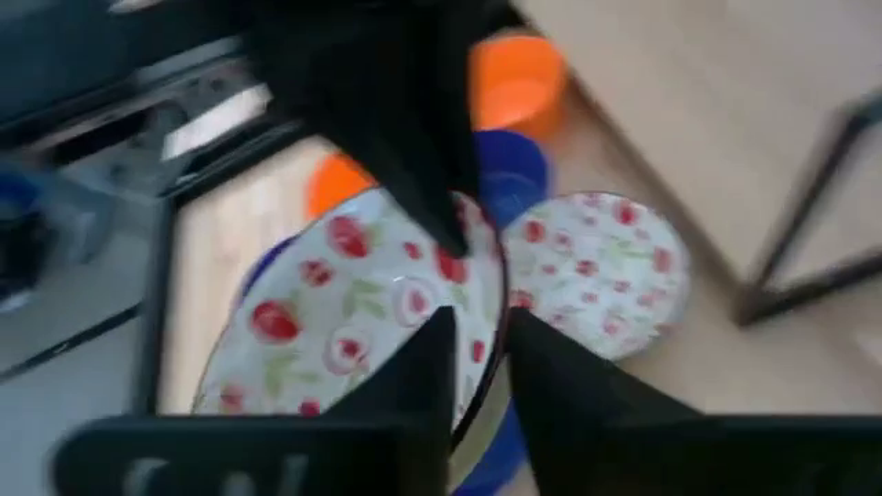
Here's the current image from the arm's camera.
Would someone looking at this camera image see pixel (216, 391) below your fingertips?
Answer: Yes
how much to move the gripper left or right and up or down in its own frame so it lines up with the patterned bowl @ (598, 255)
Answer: Right: 9.7 centimeters / down: 5.3 centimeters
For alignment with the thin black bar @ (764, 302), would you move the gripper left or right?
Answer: Right
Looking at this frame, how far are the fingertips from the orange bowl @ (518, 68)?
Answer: 39.1 centimeters
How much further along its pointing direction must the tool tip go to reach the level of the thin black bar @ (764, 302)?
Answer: 12.2 centimeters
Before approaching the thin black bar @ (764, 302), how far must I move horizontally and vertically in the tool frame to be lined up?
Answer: Right: 16.4 centimeters / down: 5.2 centimeters
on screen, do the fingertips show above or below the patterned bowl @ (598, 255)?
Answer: Below
